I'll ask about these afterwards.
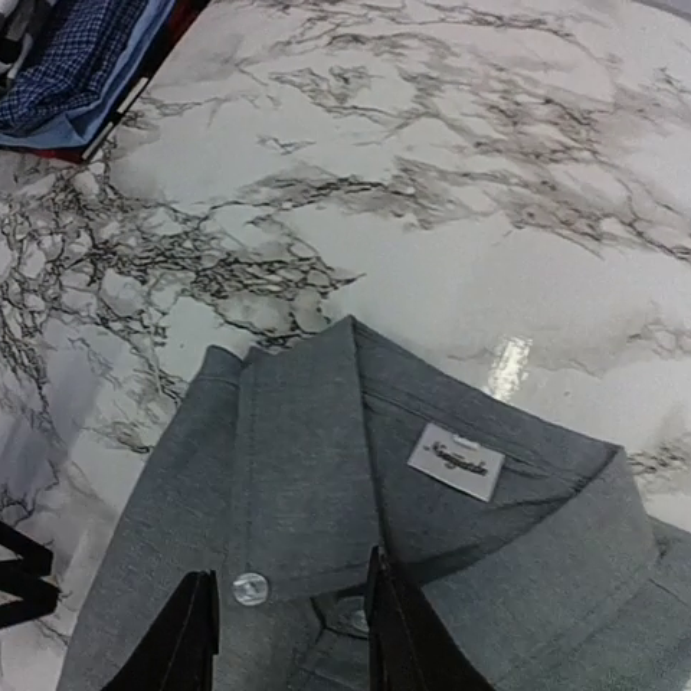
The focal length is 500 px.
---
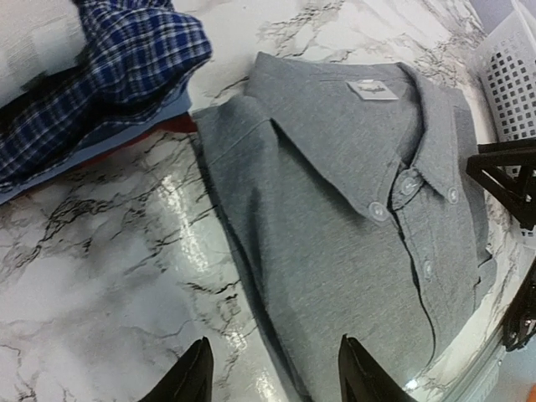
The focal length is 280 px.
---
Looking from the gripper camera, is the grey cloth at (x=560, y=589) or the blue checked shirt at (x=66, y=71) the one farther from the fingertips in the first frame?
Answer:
The blue checked shirt
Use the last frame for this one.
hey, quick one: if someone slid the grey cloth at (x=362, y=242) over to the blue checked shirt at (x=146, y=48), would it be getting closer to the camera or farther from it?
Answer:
Closer
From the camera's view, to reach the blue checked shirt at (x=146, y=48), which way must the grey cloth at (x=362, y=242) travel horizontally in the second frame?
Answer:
Left
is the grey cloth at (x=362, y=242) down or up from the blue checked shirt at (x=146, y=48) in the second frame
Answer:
Down
